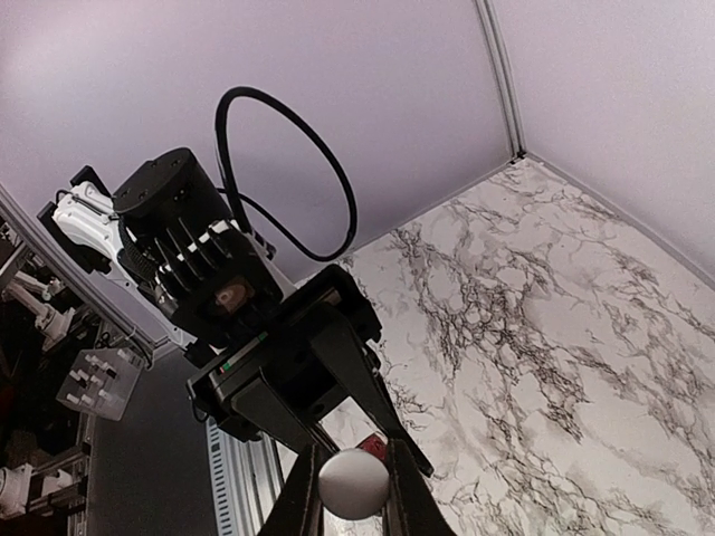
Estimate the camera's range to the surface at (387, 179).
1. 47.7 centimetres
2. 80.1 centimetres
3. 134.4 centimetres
2.
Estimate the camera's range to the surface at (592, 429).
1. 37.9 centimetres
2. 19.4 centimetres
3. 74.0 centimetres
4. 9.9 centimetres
1.
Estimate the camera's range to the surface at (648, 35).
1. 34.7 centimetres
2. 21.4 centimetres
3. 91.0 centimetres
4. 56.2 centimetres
1.
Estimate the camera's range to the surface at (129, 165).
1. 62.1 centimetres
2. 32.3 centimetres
1.
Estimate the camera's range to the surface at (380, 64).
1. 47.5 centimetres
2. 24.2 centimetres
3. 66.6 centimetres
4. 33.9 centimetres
3.
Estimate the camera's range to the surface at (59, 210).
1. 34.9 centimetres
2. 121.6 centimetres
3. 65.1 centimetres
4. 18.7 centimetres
1.
